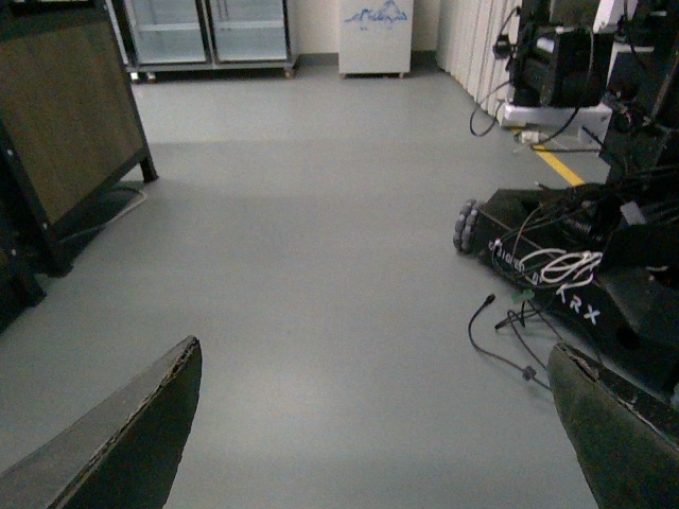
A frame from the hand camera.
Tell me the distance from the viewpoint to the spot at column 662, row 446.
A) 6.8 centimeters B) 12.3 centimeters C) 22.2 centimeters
A) 6.8 centimeters

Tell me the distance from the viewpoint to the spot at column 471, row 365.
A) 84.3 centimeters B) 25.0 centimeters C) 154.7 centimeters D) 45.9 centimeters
A) 84.3 centimeters

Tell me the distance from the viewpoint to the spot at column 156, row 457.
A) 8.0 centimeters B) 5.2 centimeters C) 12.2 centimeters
A) 8.0 centimeters

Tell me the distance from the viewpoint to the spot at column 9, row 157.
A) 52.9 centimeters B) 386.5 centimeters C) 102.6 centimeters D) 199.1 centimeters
C) 102.6 centimeters

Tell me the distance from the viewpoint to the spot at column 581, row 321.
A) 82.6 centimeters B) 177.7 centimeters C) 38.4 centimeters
A) 82.6 centimeters

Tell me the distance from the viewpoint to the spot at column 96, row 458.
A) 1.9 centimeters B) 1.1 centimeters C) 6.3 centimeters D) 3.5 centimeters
C) 6.3 centimeters

